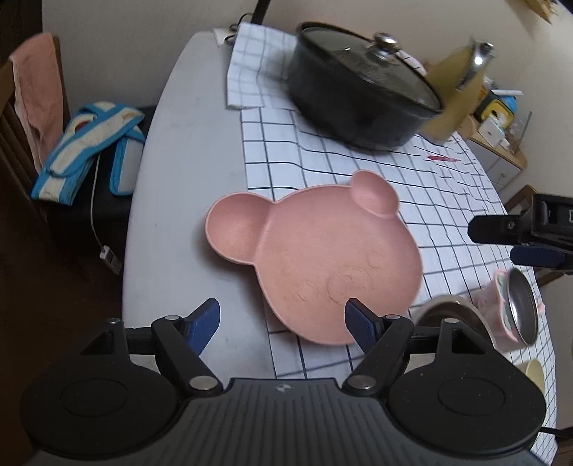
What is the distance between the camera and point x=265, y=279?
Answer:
The depth is 22.3 cm.
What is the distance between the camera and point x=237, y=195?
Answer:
The depth is 24.2 cm.
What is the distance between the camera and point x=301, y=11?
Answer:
The depth is 55.9 cm.
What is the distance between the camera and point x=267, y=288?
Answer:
The depth is 21.7 cm.
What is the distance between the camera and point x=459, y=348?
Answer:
The depth is 7.5 cm.
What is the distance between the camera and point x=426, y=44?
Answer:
The depth is 66.3 cm.
